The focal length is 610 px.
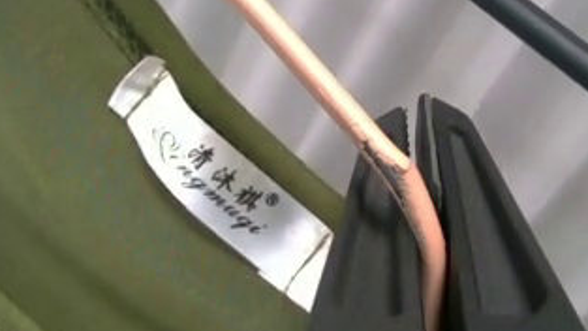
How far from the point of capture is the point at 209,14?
1.350 metres

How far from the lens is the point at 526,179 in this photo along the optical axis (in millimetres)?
1031

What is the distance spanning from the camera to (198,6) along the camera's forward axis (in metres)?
1.341

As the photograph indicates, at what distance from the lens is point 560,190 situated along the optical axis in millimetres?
994

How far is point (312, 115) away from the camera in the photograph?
123.9cm

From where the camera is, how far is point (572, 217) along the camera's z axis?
39.42 inches

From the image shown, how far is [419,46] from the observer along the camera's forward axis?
1.091m
